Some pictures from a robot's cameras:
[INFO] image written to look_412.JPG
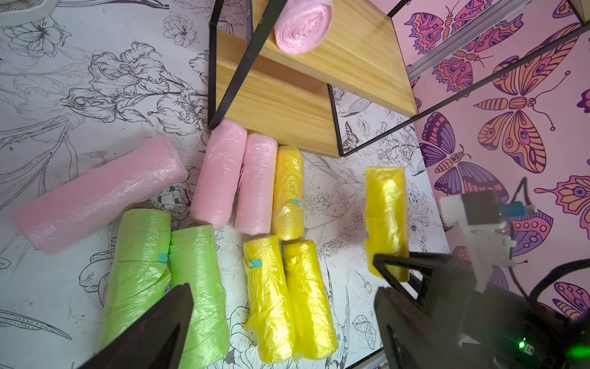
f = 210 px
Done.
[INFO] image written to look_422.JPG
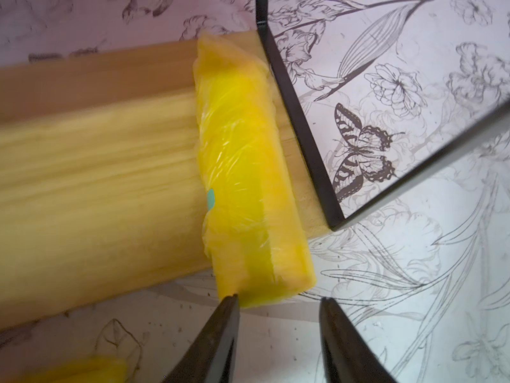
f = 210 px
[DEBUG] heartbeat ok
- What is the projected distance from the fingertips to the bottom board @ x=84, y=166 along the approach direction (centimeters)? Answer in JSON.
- {"value_cm": 8.0}
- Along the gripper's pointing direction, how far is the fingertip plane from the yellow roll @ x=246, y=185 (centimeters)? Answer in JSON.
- {"value_cm": 3.6}
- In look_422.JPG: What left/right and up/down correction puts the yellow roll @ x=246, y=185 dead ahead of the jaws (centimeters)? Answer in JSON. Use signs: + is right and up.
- {"right_cm": -1.8, "up_cm": 4.0}
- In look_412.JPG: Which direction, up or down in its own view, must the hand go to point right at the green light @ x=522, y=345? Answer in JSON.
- {"value": "down"}
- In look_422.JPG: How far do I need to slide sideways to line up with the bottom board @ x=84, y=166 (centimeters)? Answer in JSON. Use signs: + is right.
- {"right_cm": -13.9}
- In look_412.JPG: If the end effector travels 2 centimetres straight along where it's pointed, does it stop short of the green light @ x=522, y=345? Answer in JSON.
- {"value": true}
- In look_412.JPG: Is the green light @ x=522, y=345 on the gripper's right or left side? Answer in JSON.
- {"value": "right"}
